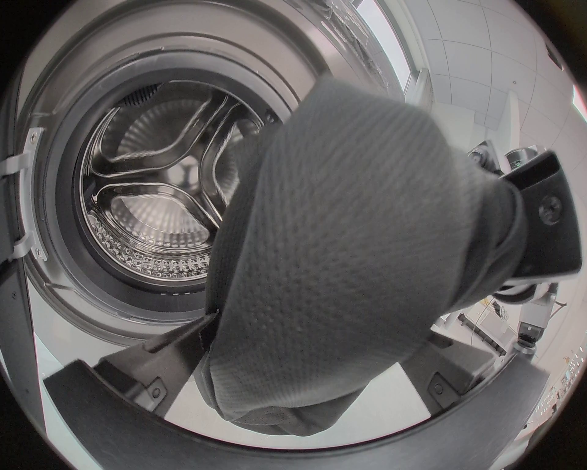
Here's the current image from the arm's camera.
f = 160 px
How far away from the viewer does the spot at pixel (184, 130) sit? That's 27.7 centimeters.
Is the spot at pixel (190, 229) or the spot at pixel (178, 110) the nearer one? The spot at pixel (178, 110) sits closer.
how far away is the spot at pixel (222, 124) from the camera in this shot 32.8 centimeters.
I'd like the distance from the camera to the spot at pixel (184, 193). Approximately 35.1 centimeters.
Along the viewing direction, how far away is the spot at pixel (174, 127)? About 26.2 centimeters from the camera.
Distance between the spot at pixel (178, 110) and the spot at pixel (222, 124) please I'd say 11.2 centimeters.
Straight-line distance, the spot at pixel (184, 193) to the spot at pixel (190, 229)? Roughly 11.4 centimeters.
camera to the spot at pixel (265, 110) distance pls 13.8 centimeters, roughly.
